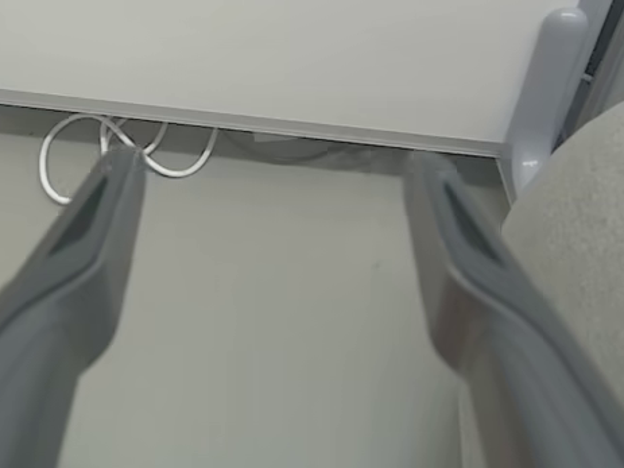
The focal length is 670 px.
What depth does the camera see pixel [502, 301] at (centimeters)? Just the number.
7.7

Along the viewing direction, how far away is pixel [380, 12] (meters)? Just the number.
0.591

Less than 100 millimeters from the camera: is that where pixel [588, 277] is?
No

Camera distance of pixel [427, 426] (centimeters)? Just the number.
56.2

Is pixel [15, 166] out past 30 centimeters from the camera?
Yes

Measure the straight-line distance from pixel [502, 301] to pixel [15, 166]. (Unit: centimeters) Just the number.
74.3

